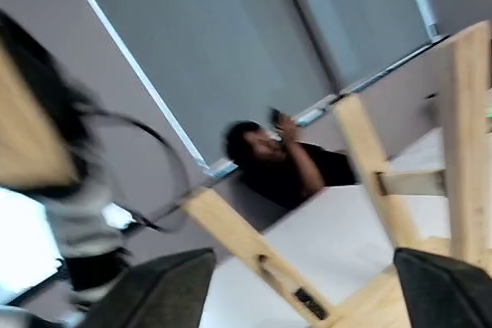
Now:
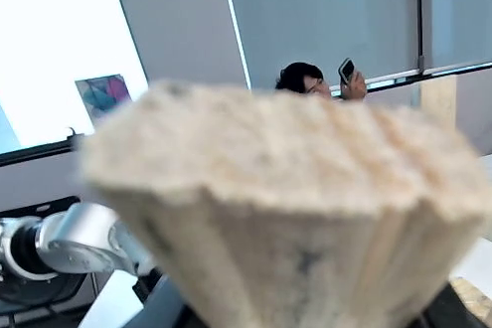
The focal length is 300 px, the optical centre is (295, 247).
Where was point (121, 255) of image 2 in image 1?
hidden
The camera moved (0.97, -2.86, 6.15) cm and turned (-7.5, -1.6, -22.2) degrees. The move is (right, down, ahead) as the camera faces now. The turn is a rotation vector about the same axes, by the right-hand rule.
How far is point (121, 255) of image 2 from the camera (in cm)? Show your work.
Match in image 1: hidden, so can't triangulate
Estimated depth ~ 28.0 cm
